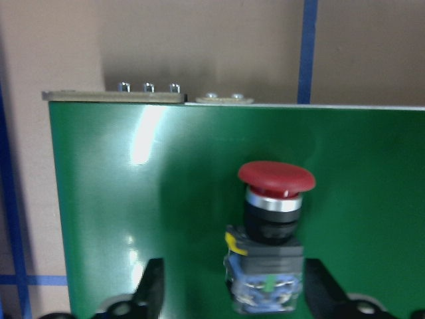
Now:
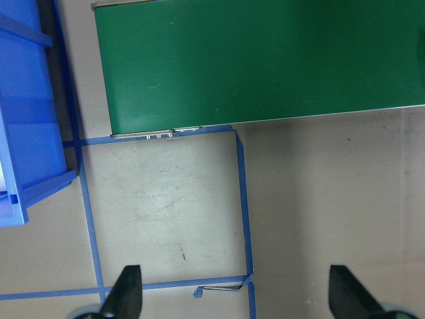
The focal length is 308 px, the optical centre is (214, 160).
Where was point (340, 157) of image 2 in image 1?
out of view
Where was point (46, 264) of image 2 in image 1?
out of view
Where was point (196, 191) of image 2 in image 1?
out of view
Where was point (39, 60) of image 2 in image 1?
out of view
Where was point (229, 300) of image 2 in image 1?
out of view
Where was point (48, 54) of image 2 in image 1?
out of view
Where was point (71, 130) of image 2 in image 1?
[12, 259]
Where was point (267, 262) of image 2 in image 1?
out of view
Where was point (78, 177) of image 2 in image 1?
out of view
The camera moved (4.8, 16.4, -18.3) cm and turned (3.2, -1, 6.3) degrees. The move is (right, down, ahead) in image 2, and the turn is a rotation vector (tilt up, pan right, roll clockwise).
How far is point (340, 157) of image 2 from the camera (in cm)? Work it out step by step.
Same point in image 1: out of view, so can't triangulate
Estimated depth ≈ 45.4 cm
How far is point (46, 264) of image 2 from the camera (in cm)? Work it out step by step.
Same point in image 1: out of view, so can't triangulate
Estimated depth ≈ 48.3 cm
